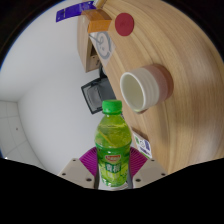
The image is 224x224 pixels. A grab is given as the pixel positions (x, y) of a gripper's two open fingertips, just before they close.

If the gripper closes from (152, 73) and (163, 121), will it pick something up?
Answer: No

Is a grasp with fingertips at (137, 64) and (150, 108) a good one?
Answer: Yes

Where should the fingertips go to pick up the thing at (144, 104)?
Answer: [[135, 65], [153, 108]]

